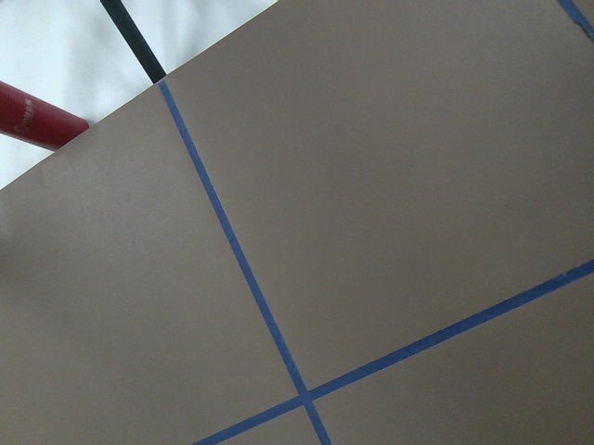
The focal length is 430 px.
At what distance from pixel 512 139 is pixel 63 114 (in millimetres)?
586

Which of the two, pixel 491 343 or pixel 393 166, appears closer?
pixel 491 343

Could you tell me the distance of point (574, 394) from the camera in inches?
14.45

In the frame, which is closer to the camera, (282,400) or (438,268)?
(438,268)

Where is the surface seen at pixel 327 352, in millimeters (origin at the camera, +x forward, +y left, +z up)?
(430, -30, -127)

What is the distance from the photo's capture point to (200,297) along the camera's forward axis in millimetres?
475

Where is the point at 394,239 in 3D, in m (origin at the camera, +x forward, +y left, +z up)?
(0.424, -0.096, -0.014)

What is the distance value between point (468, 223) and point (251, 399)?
10.96 inches

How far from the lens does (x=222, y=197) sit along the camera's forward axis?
0.482 m

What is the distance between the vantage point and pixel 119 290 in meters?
0.505

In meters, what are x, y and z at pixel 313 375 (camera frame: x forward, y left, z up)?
(0.432, -0.016, -0.150)

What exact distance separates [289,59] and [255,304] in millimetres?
270

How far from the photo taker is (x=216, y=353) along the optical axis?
46.2 cm

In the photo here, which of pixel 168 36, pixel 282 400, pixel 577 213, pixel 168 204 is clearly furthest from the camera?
pixel 168 36

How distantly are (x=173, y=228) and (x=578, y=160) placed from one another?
0.414 meters

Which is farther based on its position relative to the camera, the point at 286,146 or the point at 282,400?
the point at 286,146

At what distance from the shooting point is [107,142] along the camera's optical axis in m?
0.533

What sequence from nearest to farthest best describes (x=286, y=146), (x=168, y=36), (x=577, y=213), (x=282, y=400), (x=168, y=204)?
(x=577, y=213), (x=282, y=400), (x=286, y=146), (x=168, y=204), (x=168, y=36)

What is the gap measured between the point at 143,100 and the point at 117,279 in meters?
0.218

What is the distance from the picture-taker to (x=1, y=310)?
0.551 metres

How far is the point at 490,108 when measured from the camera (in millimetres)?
413

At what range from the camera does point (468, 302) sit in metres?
0.399

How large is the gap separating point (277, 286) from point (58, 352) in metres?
0.289
